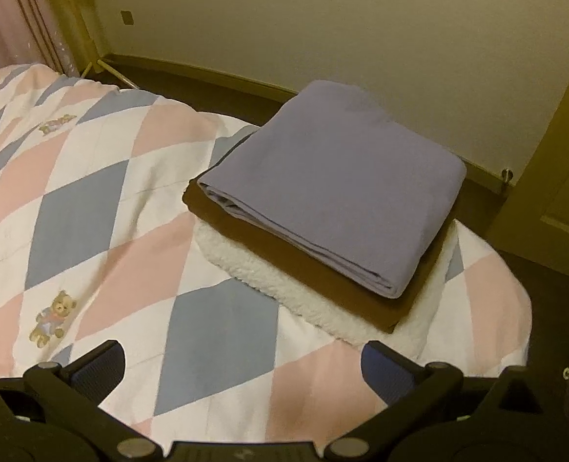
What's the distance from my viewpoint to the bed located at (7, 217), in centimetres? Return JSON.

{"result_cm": 43.3}

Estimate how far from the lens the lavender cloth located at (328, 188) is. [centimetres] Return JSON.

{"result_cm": 33.2}

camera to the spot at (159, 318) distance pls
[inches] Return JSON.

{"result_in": 15.3}

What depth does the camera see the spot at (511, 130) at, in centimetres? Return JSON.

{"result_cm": 111.0}

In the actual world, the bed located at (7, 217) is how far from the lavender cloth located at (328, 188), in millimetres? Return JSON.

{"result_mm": 468}

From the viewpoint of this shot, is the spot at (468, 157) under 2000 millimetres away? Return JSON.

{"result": true}

